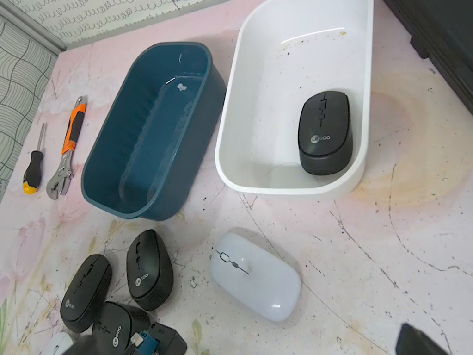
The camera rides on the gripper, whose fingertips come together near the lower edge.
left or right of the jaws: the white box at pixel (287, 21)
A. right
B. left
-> A. right
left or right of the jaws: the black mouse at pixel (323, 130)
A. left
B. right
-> B. right
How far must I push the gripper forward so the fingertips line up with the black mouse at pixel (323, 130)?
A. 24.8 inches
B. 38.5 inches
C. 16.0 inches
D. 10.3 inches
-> D. 10.3 inches
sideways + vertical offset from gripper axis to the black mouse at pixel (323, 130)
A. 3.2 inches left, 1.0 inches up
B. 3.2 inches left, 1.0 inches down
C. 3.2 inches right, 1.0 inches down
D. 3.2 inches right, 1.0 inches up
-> C. 3.2 inches right, 1.0 inches down
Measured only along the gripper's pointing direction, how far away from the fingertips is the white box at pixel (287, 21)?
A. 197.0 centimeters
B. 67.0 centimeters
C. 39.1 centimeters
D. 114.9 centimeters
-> C. 39.1 centimeters
